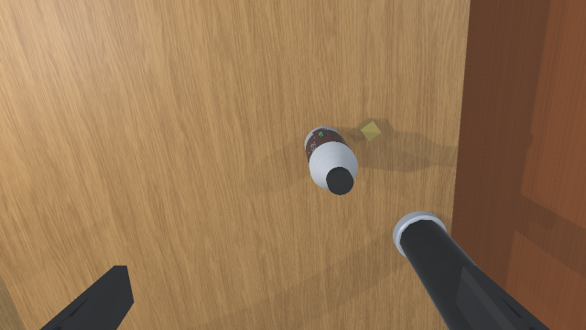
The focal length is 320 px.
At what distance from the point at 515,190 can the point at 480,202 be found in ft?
0.563

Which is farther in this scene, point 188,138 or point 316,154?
point 188,138

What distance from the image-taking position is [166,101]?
486 mm

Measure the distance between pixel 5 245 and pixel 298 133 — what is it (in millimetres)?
552

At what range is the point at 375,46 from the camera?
0.468 metres

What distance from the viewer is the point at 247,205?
1.795 ft

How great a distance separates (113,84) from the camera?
47.6 cm

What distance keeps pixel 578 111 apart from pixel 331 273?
0.573 meters

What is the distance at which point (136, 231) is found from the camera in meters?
0.558

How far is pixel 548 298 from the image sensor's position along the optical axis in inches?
29.01

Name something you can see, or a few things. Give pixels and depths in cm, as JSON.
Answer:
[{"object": "bottle", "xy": [330, 160], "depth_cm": 38.1}, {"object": "cube", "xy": [369, 129], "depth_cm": 48.4}]

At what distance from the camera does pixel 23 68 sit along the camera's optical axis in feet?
1.527

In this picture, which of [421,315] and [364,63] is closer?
[364,63]

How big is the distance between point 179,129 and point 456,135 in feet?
1.464

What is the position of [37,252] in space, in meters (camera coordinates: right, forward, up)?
(-0.455, 0.566, -0.156)

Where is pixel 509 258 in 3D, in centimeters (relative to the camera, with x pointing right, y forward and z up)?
(59.0, 86.4, -25.3)

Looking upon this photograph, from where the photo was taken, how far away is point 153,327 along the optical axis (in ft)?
2.060
